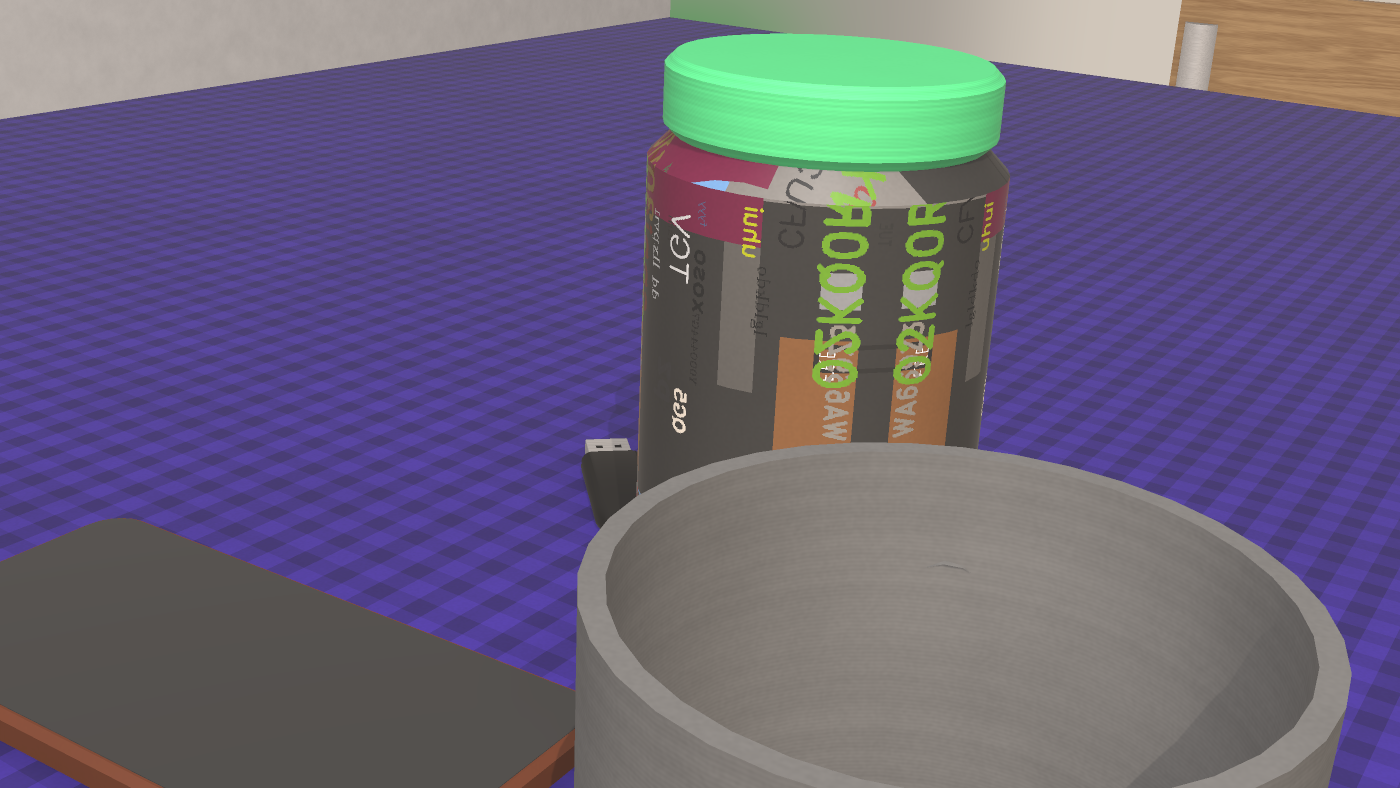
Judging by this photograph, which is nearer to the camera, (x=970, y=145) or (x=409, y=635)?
(x=970, y=145)

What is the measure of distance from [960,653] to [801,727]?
24 millimetres

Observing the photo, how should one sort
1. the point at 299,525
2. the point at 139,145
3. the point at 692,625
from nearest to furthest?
the point at 692,625 < the point at 299,525 < the point at 139,145

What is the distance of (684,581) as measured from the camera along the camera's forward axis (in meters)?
0.19

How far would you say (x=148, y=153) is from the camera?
76.5 cm

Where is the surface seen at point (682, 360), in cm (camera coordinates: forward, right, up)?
(29.3, -0.3, 0.6)

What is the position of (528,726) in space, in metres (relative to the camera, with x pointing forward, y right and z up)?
(0.299, -0.033, -0.065)

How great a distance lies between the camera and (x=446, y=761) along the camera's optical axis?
0.29 meters

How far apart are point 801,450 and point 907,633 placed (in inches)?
1.23

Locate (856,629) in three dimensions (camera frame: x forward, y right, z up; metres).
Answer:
(0.208, 0.021, -0.032)

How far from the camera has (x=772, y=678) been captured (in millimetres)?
207

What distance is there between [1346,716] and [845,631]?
0.575 ft

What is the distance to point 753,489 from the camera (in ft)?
0.64

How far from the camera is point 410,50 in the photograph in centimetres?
400.0

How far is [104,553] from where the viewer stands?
14.06 inches

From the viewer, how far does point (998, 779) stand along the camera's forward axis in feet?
0.70

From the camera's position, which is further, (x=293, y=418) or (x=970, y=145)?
(x=293, y=418)

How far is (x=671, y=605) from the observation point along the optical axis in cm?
19.0

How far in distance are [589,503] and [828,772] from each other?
11.15 inches

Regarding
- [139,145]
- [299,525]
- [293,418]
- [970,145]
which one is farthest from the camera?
[139,145]

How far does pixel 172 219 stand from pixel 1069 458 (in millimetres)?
400

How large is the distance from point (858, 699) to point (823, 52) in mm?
141

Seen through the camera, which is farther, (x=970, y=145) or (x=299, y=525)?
(x=299, y=525)
